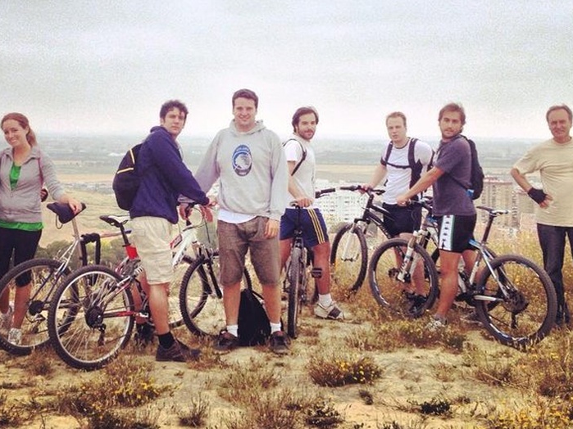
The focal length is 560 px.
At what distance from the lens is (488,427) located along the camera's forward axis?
3464 mm

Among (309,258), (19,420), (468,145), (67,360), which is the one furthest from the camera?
(309,258)

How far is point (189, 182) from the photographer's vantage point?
465 cm

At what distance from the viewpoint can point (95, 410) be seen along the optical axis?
3614 millimetres

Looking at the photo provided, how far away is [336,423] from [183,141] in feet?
10.5

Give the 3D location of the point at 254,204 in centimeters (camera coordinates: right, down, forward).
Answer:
(-28, -9, 488)

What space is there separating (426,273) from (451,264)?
1.04 meters

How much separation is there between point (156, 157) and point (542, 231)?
12.8 feet

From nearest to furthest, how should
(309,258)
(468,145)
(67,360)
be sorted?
1. (67,360)
2. (468,145)
3. (309,258)

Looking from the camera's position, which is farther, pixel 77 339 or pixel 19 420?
pixel 77 339

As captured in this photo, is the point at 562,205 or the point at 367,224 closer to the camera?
the point at 562,205

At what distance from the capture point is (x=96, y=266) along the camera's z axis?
470 centimetres

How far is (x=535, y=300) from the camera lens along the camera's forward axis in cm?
629

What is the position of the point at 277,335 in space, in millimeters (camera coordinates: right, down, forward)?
(-85, 1123, 5239)

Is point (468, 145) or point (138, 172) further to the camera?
point (468, 145)

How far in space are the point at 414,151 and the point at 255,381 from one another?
348cm

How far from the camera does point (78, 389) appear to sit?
4034 mm

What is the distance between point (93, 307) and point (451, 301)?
11.1 feet

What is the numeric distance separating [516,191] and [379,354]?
3.11 meters

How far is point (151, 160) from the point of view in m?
4.58

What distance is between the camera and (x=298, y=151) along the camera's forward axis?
583 centimetres

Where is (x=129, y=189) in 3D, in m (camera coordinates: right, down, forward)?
(-1.30, -0.21, 4.59)

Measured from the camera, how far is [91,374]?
4512mm
